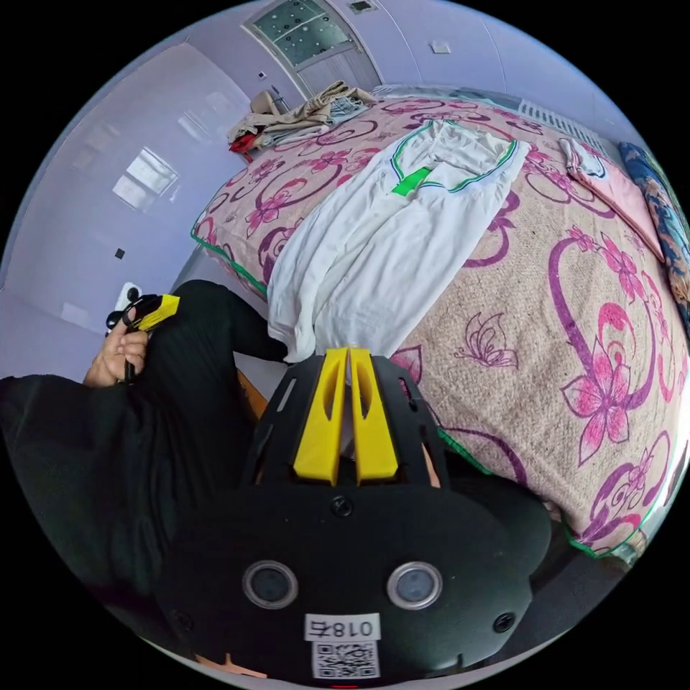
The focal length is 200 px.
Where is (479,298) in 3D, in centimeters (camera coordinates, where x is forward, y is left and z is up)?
(21.1, -16.0, 6.6)

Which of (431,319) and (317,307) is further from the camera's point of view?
(317,307)

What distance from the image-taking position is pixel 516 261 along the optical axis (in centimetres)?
19.9

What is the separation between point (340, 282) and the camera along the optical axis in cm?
28.7

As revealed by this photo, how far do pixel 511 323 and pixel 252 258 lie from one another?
514mm

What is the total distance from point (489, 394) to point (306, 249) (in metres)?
0.341

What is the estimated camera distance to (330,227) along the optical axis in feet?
0.946

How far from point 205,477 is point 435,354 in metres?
0.347

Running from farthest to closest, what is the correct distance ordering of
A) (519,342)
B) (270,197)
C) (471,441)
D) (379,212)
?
(270,197), (379,212), (471,441), (519,342)

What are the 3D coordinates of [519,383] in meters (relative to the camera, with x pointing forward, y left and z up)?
(0.187, -0.202, -0.036)

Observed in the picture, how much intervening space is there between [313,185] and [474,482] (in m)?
0.675

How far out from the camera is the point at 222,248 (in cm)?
50.8

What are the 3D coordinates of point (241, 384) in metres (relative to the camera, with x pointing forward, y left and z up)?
(0.457, 0.264, -0.076)

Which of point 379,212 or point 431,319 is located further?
point 379,212

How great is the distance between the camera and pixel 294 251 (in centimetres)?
33.5

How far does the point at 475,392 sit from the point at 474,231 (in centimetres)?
22.3

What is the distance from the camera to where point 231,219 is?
19.36 inches

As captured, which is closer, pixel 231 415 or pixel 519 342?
pixel 519 342

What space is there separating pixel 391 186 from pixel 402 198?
34mm

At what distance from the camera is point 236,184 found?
0.592 metres

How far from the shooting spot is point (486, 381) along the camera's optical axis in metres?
0.206

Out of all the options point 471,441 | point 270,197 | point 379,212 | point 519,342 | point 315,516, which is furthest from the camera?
point 270,197

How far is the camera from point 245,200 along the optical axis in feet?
1.628
